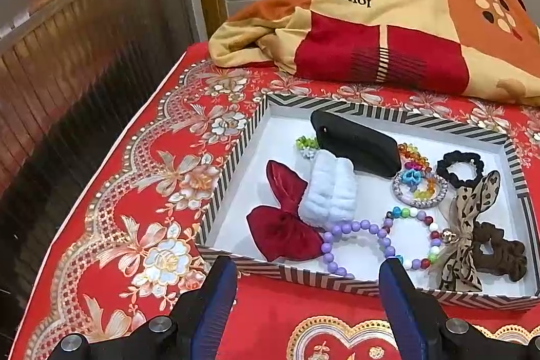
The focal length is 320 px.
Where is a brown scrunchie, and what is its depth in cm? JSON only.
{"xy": [508, 258], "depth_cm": 26.0}
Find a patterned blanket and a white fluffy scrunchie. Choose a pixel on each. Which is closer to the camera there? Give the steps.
Patterned blanket: at (411, 10), depth ≈ 47.0 cm
White fluffy scrunchie: at (329, 200), depth ≈ 28.0 cm
Compare the depths: 28.0 < 47.0
Closer: white fluffy scrunchie
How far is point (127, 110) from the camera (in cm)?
54.8
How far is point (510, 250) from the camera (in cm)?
26.9
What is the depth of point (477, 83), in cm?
42.8
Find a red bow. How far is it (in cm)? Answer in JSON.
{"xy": [277, 230], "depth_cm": 27.1}
